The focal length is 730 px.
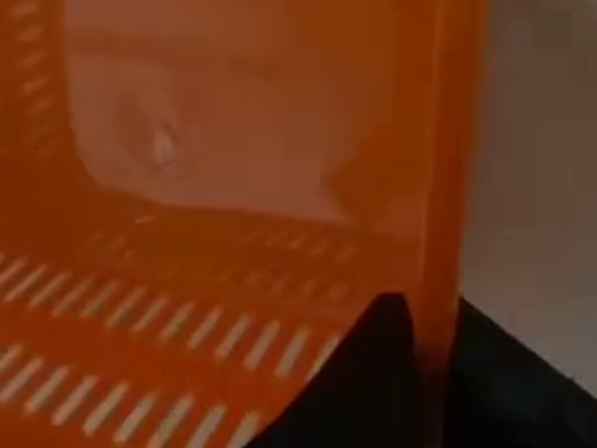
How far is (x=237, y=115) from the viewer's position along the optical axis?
16.5 centimetres

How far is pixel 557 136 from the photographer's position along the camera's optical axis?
13.7 cm

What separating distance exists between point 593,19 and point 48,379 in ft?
0.42

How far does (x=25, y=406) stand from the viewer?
14.7 cm

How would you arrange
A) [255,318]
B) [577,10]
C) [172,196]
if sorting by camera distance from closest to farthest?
[577,10] < [255,318] < [172,196]

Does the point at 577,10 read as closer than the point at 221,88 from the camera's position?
Yes

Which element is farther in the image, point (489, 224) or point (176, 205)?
point (176, 205)

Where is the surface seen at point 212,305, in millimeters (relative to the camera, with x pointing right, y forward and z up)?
(-18, 160, -17)

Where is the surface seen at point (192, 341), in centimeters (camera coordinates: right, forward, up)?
(-2.1, 15.4, -2.4)

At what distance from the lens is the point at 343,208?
0.531ft

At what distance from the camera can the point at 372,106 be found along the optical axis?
15.1 centimetres

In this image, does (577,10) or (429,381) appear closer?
(429,381)

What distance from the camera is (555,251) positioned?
0.14 meters

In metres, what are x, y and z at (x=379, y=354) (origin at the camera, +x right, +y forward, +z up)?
(0.009, 0.083, -0.015)

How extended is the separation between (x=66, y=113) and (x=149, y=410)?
0.08 m

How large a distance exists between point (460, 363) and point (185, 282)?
94 mm

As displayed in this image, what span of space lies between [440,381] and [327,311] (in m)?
0.07

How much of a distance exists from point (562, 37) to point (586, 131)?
19 mm

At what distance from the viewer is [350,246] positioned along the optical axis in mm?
163

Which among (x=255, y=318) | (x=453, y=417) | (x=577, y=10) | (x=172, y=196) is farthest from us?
(x=172, y=196)

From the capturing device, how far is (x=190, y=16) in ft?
0.53

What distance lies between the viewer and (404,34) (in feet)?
0.47

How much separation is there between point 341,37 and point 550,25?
42mm
